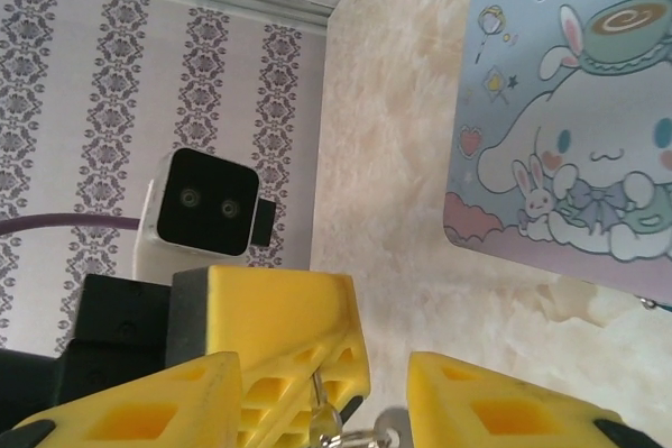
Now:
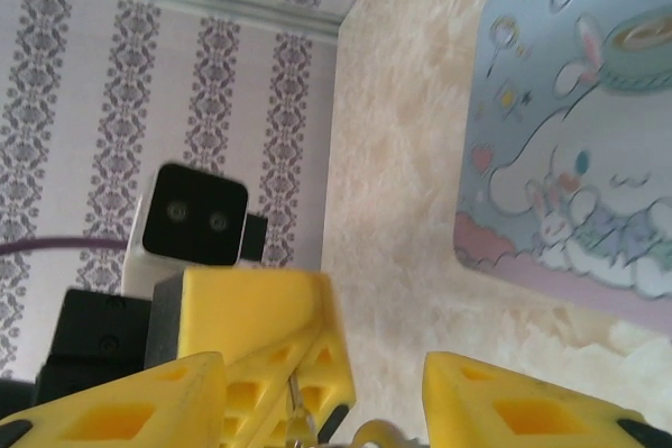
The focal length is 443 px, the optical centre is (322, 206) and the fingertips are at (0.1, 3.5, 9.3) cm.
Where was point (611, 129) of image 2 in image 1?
[591, 109]
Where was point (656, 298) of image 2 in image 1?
[630, 260]
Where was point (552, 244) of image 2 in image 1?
[536, 218]
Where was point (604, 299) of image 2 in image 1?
[583, 266]
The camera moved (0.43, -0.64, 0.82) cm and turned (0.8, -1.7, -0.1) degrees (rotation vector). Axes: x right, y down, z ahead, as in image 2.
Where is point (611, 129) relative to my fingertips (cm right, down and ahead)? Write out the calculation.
Same point in image 1: (591, 109)
Lens distortion: small
Without the rotation = (591, 109) rotated by (-0.8, 1.7, 0.1) degrees = (609, 114)
Disparity in y = 114 - 129 = -15 px
Pixels from centre = 114 - 206 = -92 px
Depth = (focal length * move down - pixels from centre * move ahead) / disparity = (443 * (-0.64) - (-92) * 0.82) / (-15) = (-283.52 - (-75.44)) / (-15) = -208.08 / (-15) = 13.9 cm
Right of the camera ~ 9.2 cm
Down from the camera ~ -2.5 cm
Offset = (right, down, depth) - fingertips = (9.2, -2.5, 13.9) - (0.1, 3.5, 9.3) = (9.1, -6.0, 4.6) cm
If I closed now, would that point be between the fingertips? no
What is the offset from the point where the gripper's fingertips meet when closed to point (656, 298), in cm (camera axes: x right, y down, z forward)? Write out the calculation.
Same point in image 1: (630, 260)
Lens distortion: small
Without the rotation = (630, 260) rotated by (-0.8, 1.7, 0.1) degrees = (650, 268)
Disparity in y = 268 - 298 = -30 px
Pixels from centre = 268 - 206 = 62 px
Depth = (focal length * move down - pixels from centre * move ahead) / disparity = (443 * (-0.64) - 62 * 0.82) / (-30) = (-283.52 - 50.84) / (-30) = -334.36 / (-30) = 11.1 cm
Right of the camera ~ 8.5 cm
Down from the camera ~ 2.3 cm
Offset = (right, down, depth) - fingertips = (8.5, 2.3, 11.1) - (0.1, 3.5, 9.3) = (8.4, -1.2, 1.8) cm
If I closed now, would that point be between the fingertips? no
